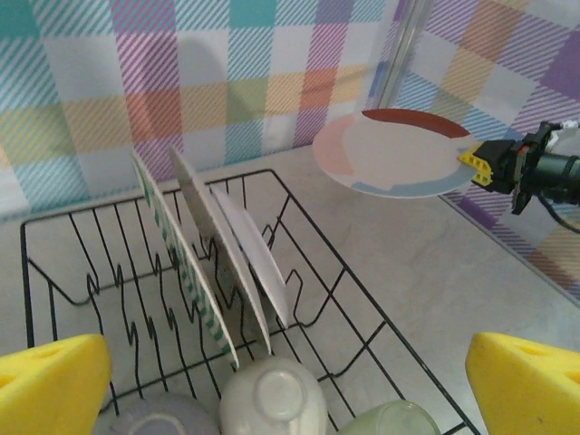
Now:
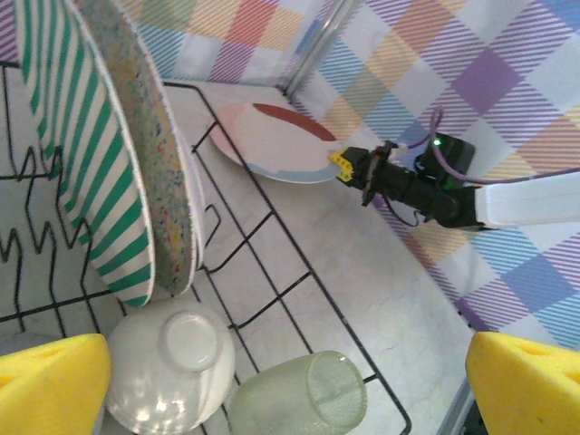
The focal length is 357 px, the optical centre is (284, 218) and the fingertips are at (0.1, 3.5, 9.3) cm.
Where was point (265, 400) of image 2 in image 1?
out of view
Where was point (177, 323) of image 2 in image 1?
[266, 380]
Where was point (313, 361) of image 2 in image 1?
[380, 412]
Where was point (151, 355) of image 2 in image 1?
[249, 408]
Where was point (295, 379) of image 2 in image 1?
[369, 429]
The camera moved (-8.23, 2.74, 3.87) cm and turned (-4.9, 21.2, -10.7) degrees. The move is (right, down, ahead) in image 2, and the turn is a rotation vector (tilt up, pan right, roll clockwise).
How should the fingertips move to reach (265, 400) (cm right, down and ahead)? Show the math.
Match in image 1: out of view, so can't triangulate
Depth by eye: about 27.4 cm
Right of the camera = (x - centre x) * depth / focal length = (265 - 284) * 27.4 / 357 = -1.5 cm
Down from the camera = (y - centre y) * depth / focal length = (400 - 218) * 27.4 / 357 = 14.0 cm
From the fingertips = (right, down, depth) - fingertips = (-1.5, 14.0, 27.4) - (0.1, 3.5, 9.3) = (-1.6, 10.5, 18.1) cm
Would the fingertips close on that exact spot? no
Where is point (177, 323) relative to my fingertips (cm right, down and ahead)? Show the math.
Match in image 1: (266, 380)
Lens distortion: small
With the camera's turn undone = (266, 380) rotated by (4.9, -21.2, 10.7) degrees = (98, 340)
Shift in x = 98 - 177 = -79 px
Pixels from centre = 98 - 284 = -186 px
Depth = (focal length * move right - pixels from centre * move ahead) / shift = (357 * (-8.23) - (-186) * 3.87) / (-79) = (-2938.11 - (-719.82)) / (-79) = -2218.29 / (-79) = 28.1 cm
Right of the camera = (x - centre x) * depth / focal length = (177 - 284) * 28.1 / 357 = -8.4 cm
Down from the camera = (y - centre y) * depth / focal length = (323 - 218) * 28.1 / 357 = 8.3 cm
From the fingertips = (right, down, depth) - fingertips = (-8.4, 8.3, 28.1) - (0.1, 3.5, 9.3) = (-8.5, 4.8, 18.8) cm
Would the fingertips close on that exact spot? no
